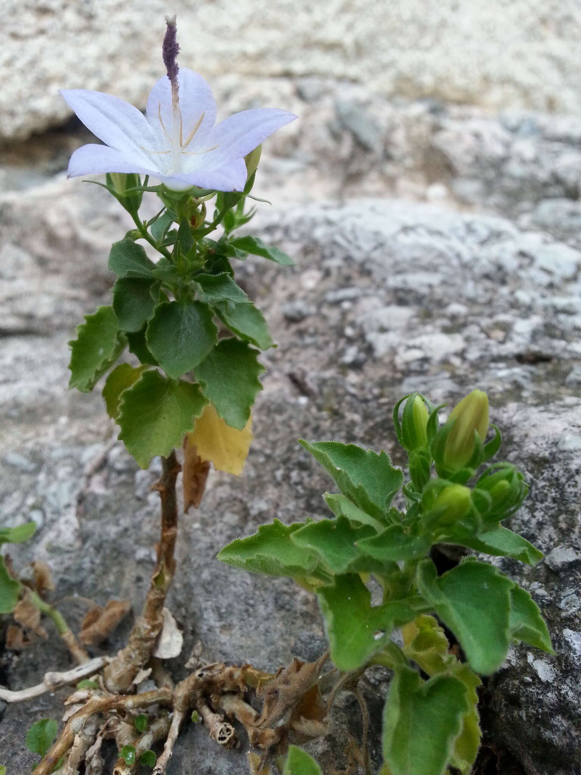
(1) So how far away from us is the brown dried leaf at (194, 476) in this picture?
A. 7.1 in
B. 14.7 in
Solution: A
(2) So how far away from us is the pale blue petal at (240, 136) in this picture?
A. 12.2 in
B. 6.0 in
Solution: B
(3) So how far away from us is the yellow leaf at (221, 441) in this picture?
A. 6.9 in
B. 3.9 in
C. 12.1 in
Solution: A
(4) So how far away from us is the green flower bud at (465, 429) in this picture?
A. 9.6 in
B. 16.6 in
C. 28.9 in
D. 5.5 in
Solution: D
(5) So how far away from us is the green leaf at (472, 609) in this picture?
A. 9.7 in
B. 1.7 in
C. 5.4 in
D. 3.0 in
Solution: C
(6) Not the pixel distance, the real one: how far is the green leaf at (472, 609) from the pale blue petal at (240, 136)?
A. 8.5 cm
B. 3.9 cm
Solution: A
